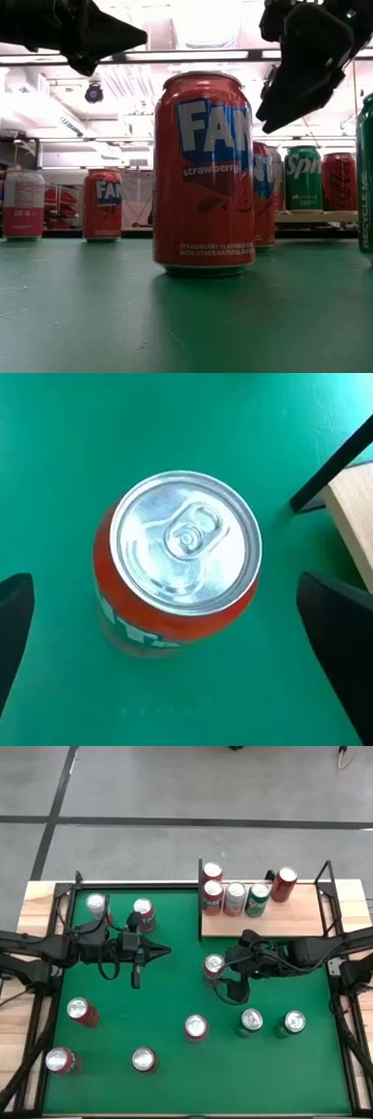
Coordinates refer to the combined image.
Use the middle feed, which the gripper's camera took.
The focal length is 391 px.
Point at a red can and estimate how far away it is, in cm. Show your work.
Position in the image: (174, 558)
Opposite edges: (97, 589), (258, 526)
Span in the image = √((258 − 97)² + (589 − 526)²) = 173 px
Physical span ≈ 6.3 cm
Distance = focal length × physical span / span in the image = 391 × 6.3 / 173 = 14.2 cm
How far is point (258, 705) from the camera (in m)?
0.230
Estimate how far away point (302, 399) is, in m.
0.323
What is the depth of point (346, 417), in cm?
32.0
